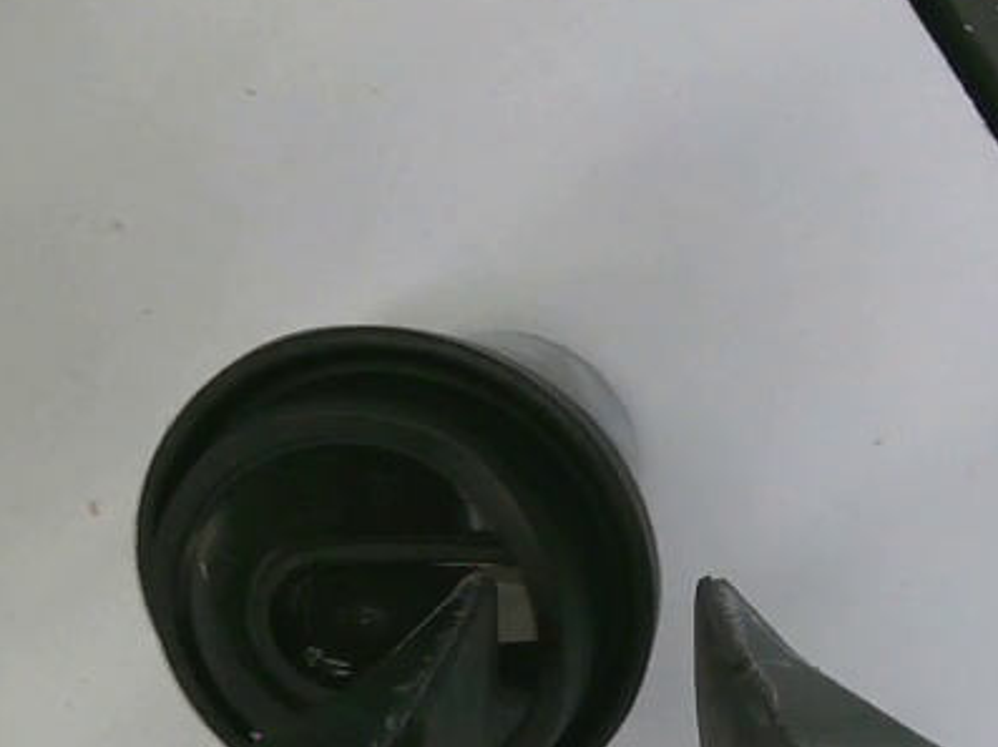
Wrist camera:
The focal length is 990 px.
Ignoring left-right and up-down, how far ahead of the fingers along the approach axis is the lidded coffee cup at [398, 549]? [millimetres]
6 mm

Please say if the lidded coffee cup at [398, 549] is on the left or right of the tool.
Left

